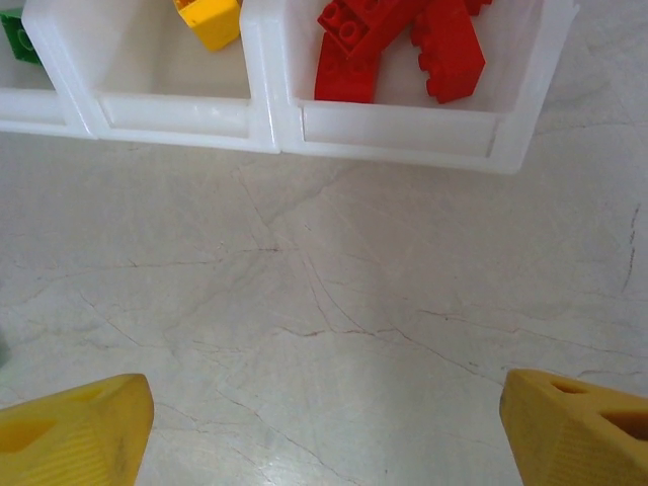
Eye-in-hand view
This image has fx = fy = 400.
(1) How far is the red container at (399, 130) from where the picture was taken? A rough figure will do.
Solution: In camera coordinates, the red container at (399, 130) has a depth of 0.19 m.
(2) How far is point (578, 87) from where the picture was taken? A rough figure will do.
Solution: In camera coordinates, point (578, 87) has a depth of 0.21 m.
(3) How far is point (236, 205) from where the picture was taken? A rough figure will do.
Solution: In camera coordinates, point (236, 205) has a depth of 0.25 m.
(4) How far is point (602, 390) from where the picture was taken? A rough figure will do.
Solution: In camera coordinates, point (602, 390) has a depth of 0.08 m.
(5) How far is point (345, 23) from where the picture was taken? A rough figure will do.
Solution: In camera coordinates, point (345, 23) has a depth of 0.20 m.
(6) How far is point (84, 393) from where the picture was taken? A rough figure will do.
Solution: In camera coordinates, point (84, 393) has a depth of 0.08 m.
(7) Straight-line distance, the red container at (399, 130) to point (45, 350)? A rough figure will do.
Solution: Taking depth into account, the red container at (399, 130) and point (45, 350) are 0.27 m apart.
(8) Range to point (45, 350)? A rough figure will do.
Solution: In this image, the depth of point (45, 350) is roughly 0.26 m.
